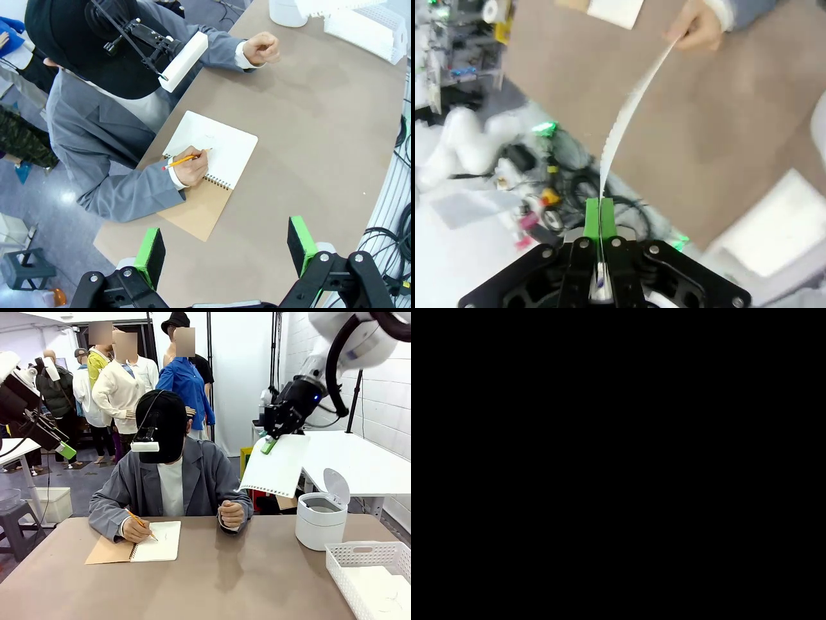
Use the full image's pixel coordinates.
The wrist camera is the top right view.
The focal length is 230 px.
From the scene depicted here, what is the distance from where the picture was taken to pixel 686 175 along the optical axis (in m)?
0.506

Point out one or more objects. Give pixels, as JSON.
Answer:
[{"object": "paper", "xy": [630, 109]}]

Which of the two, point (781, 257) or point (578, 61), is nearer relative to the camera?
point (781, 257)

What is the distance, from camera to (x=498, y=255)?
4.379 ft

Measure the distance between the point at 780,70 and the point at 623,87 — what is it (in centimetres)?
33.7

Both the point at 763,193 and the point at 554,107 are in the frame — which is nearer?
the point at 763,193

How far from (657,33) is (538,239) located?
3.925 ft

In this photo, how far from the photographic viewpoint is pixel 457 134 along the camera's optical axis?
63.8 centimetres

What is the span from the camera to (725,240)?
0.494 metres

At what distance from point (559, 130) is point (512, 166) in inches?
16.89

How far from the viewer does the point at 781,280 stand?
0.399m

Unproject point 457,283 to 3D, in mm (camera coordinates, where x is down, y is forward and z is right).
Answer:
(795, 1075, -1048)

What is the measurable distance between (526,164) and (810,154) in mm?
1064

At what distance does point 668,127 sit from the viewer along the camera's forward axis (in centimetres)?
49.1

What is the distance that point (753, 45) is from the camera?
13.10 inches

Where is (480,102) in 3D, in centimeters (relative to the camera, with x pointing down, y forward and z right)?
(-77.8, 270.4, -191.4)

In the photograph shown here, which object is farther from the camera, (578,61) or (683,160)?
(578,61)

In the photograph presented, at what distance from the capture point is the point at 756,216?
0.433 m
